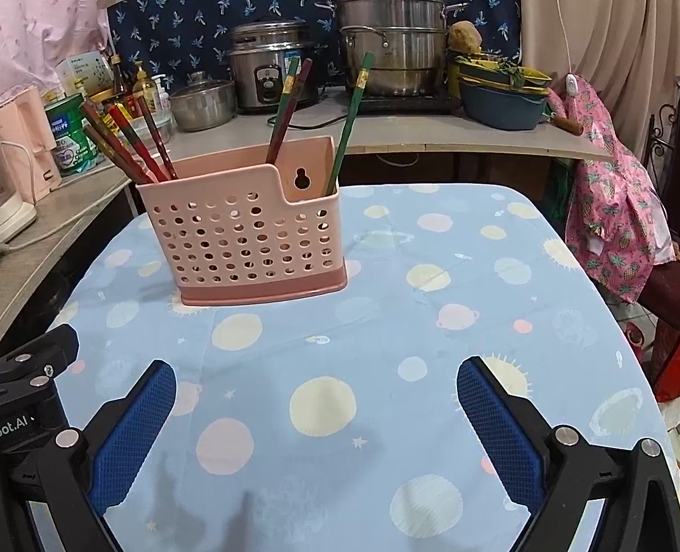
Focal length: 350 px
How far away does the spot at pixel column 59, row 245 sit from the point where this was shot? 37.2 centimetres
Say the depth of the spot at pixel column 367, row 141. 63.0 centimetres
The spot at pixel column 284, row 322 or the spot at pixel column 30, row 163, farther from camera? the spot at pixel column 30, row 163
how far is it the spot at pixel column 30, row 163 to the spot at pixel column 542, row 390 89.3 centimetres
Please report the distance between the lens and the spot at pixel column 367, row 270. 38.1 centimetres
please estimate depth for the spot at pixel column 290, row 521 18.8 centimetres
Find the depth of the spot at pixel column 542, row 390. 24.3 centimetres
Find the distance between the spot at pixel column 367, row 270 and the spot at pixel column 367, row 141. 35.4 centimetres
